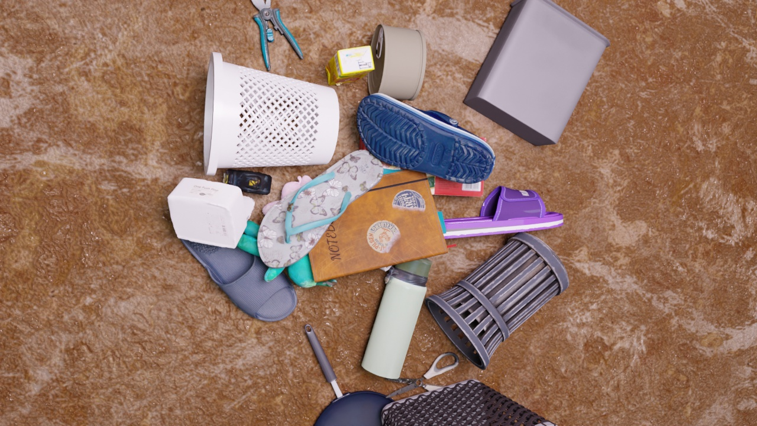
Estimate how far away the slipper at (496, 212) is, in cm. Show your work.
Edges: (445, 225), (561, 214)
Real size parallel to the image plane ≈ 22.3 cm
Apparent size = √((561 − 445)² + (225 − 214)²) = 117 px
Focal length ≈ 540 px
Distance = focal length × real size / apparent size = 540 × 22.3 / 117 = 102.9 cm
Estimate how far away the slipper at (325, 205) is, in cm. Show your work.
Edges: (368, 151), (261, 259)
Real size parallel to the image plane ≈ 25.5 cm
Apparent size = √((368 − 261)² + (259 − 151)²) = 152 px
Distance = focal length × real size / apparent size = 540 × 25.5 / 152 = 90.6 cm
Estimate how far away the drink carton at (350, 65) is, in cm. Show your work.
Edges: (325, 70), (373, 61)
Real size parallel to the image plane ≈ 8.4 cm
Apparent size = √((373 − 325)² + (70 − 61)²) = 49 px
Distance = focal length × real size / apparent size = 540 × 8.4 / 49 = 92.6 cm
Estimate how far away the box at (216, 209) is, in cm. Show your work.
Edges: (167, 198), (250, 214)
Real size parallel to the image plane ≈ 14.2 cm
Apparent size = √((250 − 167)² + (214 − 198)²) = 85 px
Distance = focal length × real size / apparent size = 540 × 14.2 / 85 = 90.2 cm
